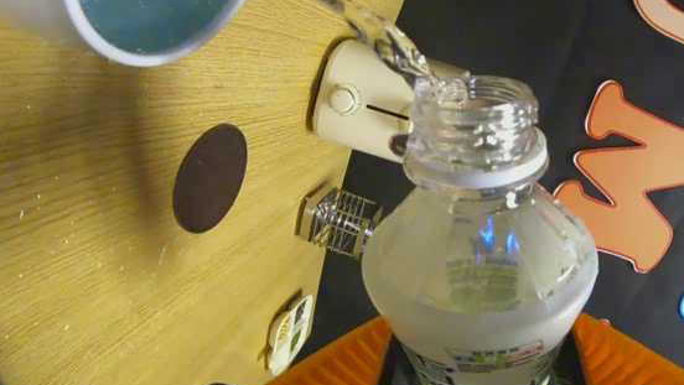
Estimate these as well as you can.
Query: which one closer to camera, the surface at (x=545, y=307) or the dark round coaster at (x=211, y=177)? Answer in a sentence.
Result: Checking the surface at (x=545, y=307) against the dark round coaster at (x=211, y=177), the one with less depth is the surface at (x=545, y=307).
Query: Compared with the surface at (x=408, y=333), is the surface at (x=628, y=36) closer to the camera? Write 1 for yes and 0 for no.
Result: 0
Query: Could you estimate how far the surface at (x=509, y=136) is from the camera (meters)? Answer in a sentence.
Result: In this image, the depth of the surface at (x=509, y=136) is roughly 0.075m.
Query: between the surface at (x=433, y=232) and the surface at (x=216, y=250) which is further from camera
Answer in a sentence.
Result: Seen from the camera, of the surface at (x=433, y=232) and the surface at (x=216, y=250) the further one is the surface at (x=216, y=250).
Query: Depth reading at the surface at (x=311, y=246) (meters)? Answer in a sentence.
Result: From the viewpoint of this photo, the surface at (x=311, y=246) is 0.683m away.
Query: So how far is the dark round coaster at (x=211, y=177) from the surface at (x=509, y=136) (meters)? Answer in a sentence.
Result: The estimated distance from the surface at (x=509, y=136) to the dark round coaster at (x=211, y=177) is 0.290m.
Query: I'd like to know the distance between the surface at (x=311, y=246) and the surface at (x=408, y=333). Measure in meters. Answer in a sentence.
Result: The segment joining the surface at (x=311, y=246) and the surface at (x=408, y=333) has a length of 0.591m.
Query: Can you estimate how far the surface at (x=628, y=36) is from the surface at (x=433, y=232) (meters)? Answer in a sentence.
Result: Going straight from the surface at (x=433, y=232) to the surface at (x=628, y=36) covers 0.754m.
